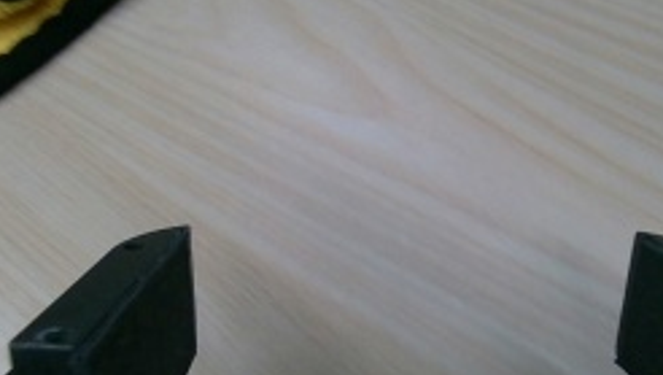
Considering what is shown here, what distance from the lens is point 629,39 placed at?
0.16 metres

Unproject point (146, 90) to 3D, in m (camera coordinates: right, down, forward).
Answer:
(-0.050, -0.026, 0.163)

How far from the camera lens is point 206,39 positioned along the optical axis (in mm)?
172

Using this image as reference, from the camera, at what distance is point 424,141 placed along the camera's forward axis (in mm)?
147

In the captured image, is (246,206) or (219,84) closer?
(246,206)

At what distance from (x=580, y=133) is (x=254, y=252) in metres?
0.09

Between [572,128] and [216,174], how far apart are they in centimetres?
8.9

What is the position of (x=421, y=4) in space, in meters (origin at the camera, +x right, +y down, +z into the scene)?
(0.027, -0.053, 0.173)

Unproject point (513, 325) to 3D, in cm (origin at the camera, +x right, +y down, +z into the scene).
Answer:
(3.8, 2.9, 11.9)

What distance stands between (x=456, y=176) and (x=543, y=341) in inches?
1.70

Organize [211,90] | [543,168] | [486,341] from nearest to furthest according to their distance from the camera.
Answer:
1. [486,341]
2. [543,168]
3. [211,90]

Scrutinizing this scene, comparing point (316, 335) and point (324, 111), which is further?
point (324, 111)

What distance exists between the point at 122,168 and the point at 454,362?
9.3 cm

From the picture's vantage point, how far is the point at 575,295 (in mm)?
122

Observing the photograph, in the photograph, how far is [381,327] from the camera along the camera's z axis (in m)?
0.12

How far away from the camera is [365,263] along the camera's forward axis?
0.13 metres

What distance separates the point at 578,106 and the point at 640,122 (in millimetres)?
15

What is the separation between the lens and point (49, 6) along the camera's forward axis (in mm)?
179

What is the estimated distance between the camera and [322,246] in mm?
133

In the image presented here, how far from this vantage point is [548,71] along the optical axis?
6.13 inches

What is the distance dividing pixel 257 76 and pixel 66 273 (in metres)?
0.07

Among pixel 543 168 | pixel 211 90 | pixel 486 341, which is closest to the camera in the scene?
pixel 486 341

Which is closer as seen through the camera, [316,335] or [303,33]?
[316,335]
